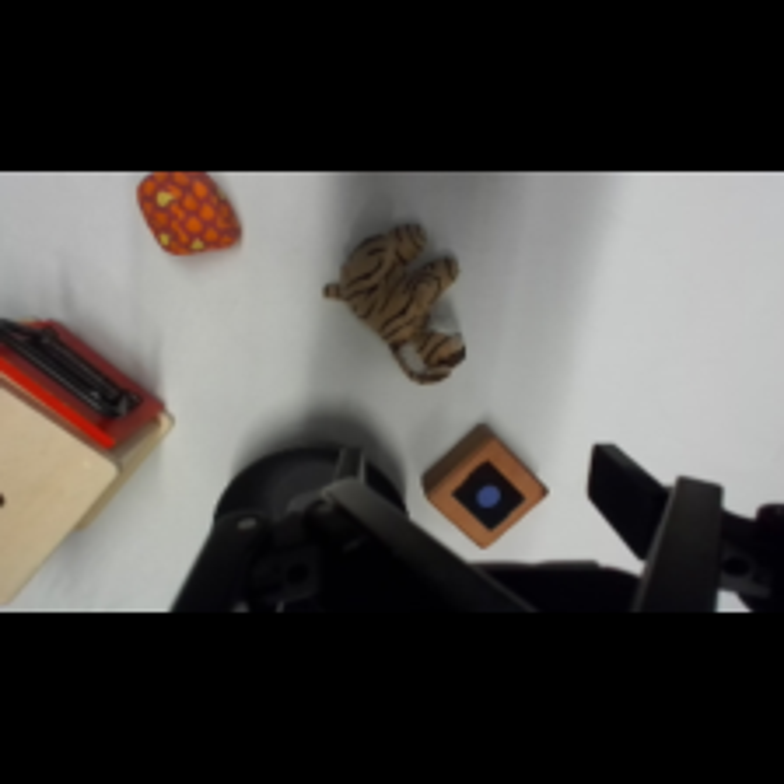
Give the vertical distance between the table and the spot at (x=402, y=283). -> About 2.3 inches
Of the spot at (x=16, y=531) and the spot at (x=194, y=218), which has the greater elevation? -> The spot at (x=16, y=531)
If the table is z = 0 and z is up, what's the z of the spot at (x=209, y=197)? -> About 1.8 inches
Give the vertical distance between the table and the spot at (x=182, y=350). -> About 0.0 inches
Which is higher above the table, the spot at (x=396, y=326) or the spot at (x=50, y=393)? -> The spot at (x=50, y=393)
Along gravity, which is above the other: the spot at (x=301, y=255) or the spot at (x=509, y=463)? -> The spot at (x=509, y=463)
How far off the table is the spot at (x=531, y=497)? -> About 1.4 inches
